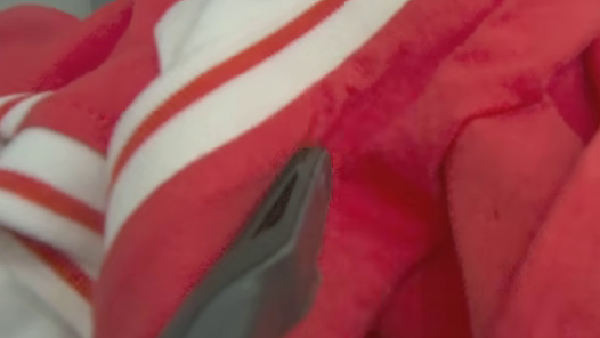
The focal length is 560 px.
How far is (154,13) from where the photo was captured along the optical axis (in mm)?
144

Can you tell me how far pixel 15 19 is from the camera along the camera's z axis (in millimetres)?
190

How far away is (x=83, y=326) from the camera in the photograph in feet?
0.370

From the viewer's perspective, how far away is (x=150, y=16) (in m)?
0.143

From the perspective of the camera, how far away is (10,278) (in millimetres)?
115

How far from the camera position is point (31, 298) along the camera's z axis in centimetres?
11.6

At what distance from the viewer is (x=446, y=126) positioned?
0.342 ft
